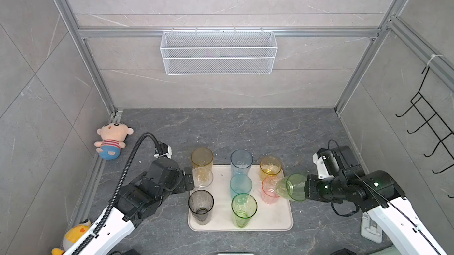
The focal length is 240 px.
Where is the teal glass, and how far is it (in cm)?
(239, 183), 96.3 cm
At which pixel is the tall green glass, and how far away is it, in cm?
(242, 207), 76.7 cm
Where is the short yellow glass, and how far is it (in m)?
(272, 166), 0.956 m
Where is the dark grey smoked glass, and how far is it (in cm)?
(200, 208), 88.7 cm
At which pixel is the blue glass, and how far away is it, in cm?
(241, 159), 86.5 cm
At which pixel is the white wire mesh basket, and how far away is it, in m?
(247, 54), 0.905 m
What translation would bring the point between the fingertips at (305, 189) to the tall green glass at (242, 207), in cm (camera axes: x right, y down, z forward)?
-19.5, 6.5, 2.4
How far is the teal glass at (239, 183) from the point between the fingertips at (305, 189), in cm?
29.0
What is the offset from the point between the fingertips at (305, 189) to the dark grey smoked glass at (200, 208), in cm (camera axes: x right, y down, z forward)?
-34.0, 10.6, 14.4
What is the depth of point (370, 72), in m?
1.053
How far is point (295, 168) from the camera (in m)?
1.014
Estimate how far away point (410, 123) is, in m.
0.849
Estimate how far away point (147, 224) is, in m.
0.862
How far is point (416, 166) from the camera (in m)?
0.819
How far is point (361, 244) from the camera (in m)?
0.817
